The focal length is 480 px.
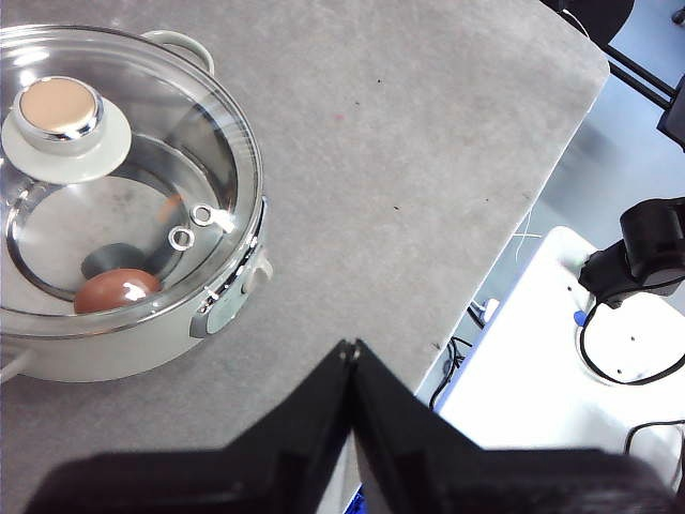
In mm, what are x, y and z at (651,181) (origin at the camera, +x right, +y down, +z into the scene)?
(1151, -292, 1870)

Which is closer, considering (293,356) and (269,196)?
(293,356)

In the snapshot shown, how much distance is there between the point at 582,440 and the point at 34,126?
0.547m

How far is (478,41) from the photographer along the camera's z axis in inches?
27.85

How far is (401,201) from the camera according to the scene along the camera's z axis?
55.5cm

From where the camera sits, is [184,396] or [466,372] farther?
[466,372]

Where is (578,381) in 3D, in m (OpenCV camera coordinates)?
(0.251, 0.137, 0.539)

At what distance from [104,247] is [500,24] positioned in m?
0.641

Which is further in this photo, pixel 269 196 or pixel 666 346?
pixel 666 346

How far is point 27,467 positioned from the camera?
0.360 metres

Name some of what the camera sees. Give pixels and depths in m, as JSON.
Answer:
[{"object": "reddish-brown egg", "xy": [116, 290], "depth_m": 0.331}]

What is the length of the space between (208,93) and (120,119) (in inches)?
3.60

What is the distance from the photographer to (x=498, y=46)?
28.07 inches

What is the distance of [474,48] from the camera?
69.8cm

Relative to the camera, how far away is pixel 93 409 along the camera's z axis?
38.8 cm

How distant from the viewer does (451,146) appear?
60.9cm

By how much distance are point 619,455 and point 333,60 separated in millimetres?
622

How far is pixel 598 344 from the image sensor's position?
1.832 ft
